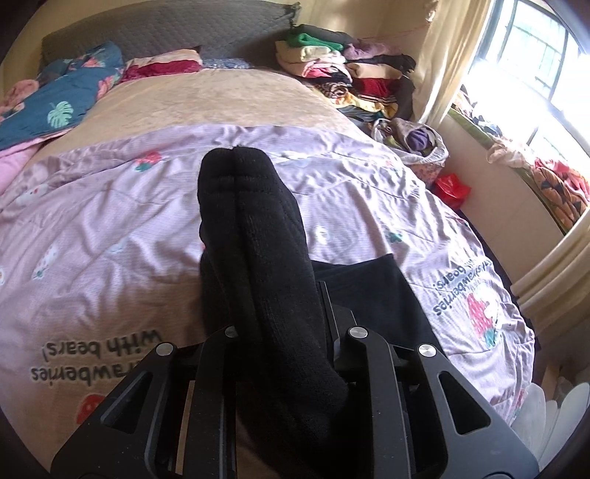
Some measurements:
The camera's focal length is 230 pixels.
- Give me the depth of the point at [375, 289].
- 10.6 in
- Compute the depth of the point at [323, 152] in camera coordinates.
- 20.2 in
- Give me the range from the camera to the point at [252, 258].
- 3.1 in
- Report the depth value at the point at [379, 172].
- 20.7 in
- Not the pixel distance, the real one: how far is the point at [257, 84] from the point at [252, 258]?
- 44.1 in
